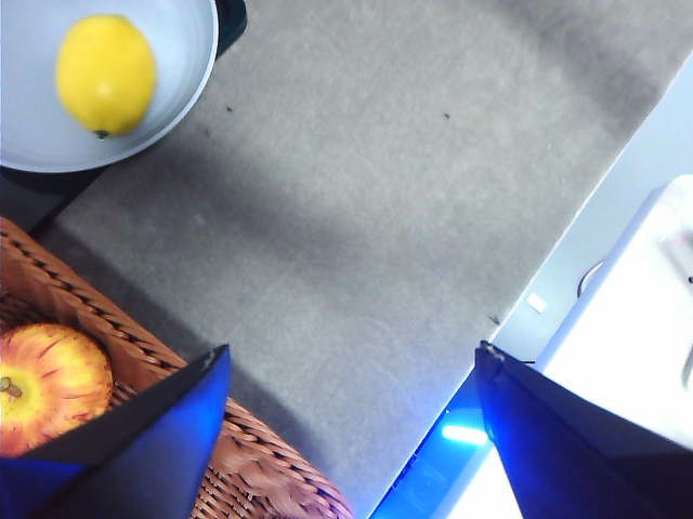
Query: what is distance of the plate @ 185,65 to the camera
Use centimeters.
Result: It's 35.8 centimeters away.
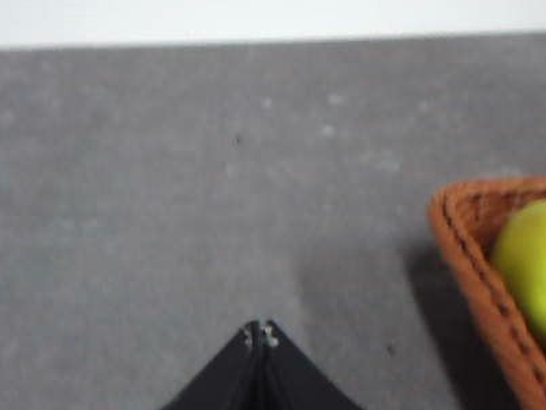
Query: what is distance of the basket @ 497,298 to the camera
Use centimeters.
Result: It's 24.1 centimeters away.
